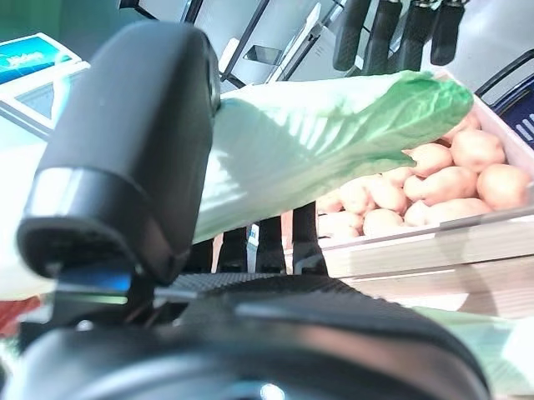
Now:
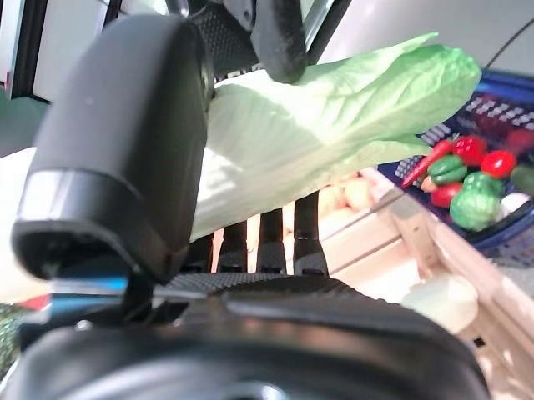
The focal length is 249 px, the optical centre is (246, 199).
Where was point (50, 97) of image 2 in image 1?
[151, 8]
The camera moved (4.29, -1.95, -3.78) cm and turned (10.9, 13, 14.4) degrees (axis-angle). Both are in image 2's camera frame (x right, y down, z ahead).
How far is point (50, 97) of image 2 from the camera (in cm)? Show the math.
In image 1: (151, 8)
Lens distortion: small
Without the rotation = (151, 8) rotated by (-10.9, -13, -14.4) degrees = (53, 90)
Shift in y = 90 - 97 = -7 px, too small to triangulate
Depth ~ 152.5 cm
